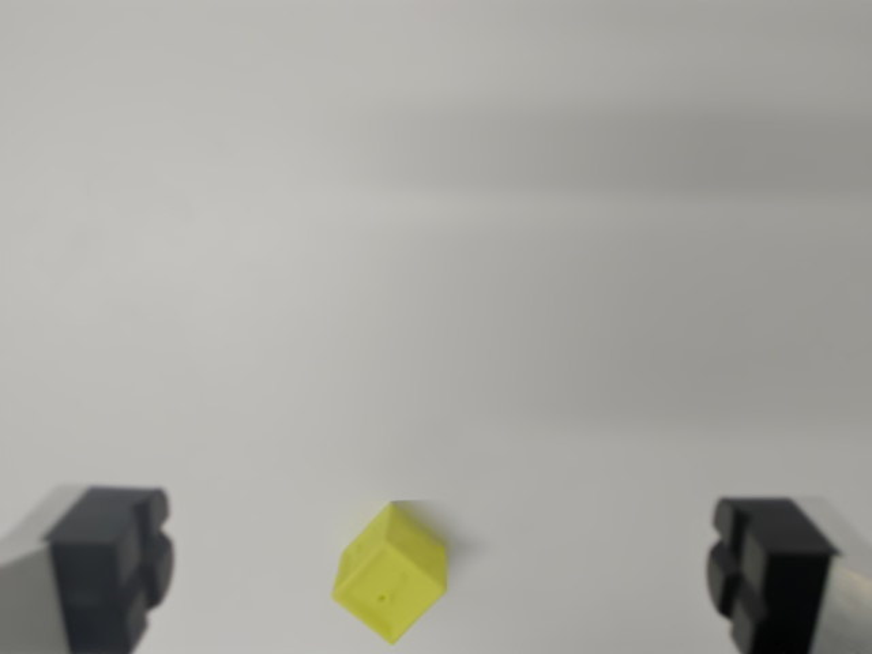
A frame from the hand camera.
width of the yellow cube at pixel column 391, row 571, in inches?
3.3 in
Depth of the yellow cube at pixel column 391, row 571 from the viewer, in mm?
451 mm
